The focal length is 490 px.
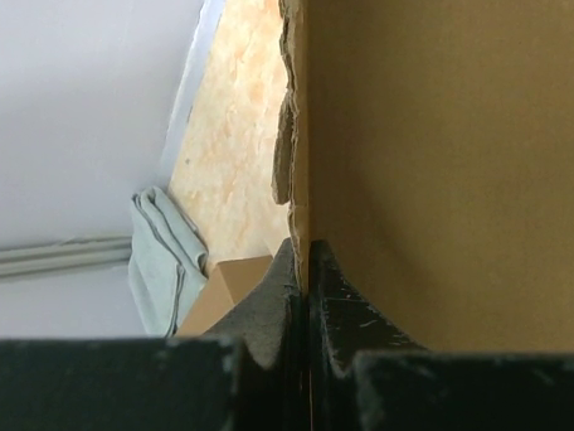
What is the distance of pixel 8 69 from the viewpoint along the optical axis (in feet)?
1.719

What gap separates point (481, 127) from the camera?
171 millimetres

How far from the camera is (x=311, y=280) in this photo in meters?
0.112

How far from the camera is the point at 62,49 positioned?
534 mm

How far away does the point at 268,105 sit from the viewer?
0.477 metres

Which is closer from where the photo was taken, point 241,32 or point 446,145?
point 446,145

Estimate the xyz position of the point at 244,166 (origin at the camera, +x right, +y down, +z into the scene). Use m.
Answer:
(-0.044, -0.052, 0.525)

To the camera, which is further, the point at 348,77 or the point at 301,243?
the point at 348,77

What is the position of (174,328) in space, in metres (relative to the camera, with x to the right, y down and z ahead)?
(-0.147, 0.147, 0.661)

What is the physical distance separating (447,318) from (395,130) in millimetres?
70

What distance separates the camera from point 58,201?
0.682 metres

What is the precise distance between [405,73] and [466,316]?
90 mm

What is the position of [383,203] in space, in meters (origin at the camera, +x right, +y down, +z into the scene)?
(0.034, -0.004, 0.171)

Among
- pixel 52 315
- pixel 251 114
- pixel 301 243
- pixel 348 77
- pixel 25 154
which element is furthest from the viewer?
pixel 52 315

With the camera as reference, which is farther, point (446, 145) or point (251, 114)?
point (251, 114)

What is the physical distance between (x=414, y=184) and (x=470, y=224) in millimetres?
25

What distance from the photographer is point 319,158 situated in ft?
0.523

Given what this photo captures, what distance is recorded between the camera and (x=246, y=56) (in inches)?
19.96

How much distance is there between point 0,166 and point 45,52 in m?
0.164

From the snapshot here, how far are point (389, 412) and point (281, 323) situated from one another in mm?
56

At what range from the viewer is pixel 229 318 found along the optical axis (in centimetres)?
9.1

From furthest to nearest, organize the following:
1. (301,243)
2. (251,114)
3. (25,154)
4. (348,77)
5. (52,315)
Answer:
(52,315), (25,154), (251,114), (348,77), (301,243)

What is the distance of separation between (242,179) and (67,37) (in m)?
0.242
